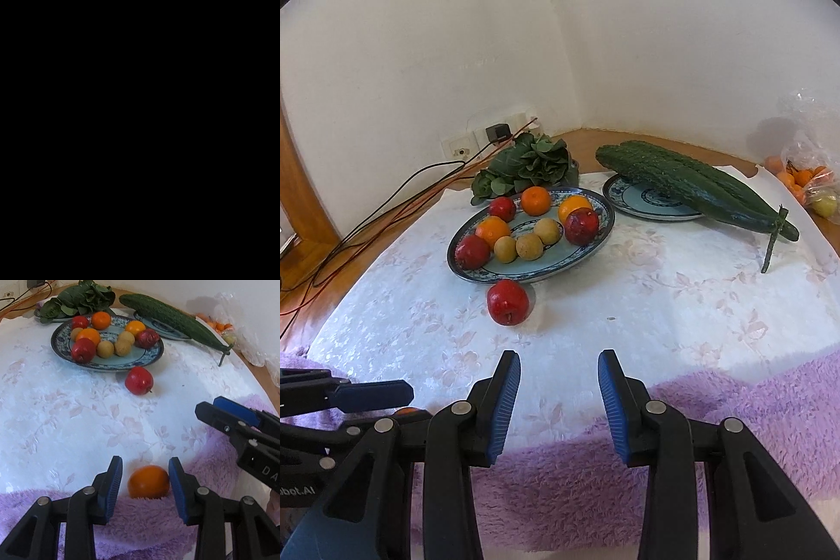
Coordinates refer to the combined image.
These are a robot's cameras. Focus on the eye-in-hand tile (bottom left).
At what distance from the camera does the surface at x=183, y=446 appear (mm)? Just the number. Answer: 165
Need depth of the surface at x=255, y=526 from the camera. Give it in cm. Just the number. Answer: 4.2
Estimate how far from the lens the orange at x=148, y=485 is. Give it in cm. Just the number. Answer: 10.5
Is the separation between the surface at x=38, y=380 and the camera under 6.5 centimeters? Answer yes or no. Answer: no
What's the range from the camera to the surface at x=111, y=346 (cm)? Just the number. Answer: 18.9
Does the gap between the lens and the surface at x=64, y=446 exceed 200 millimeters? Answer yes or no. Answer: no
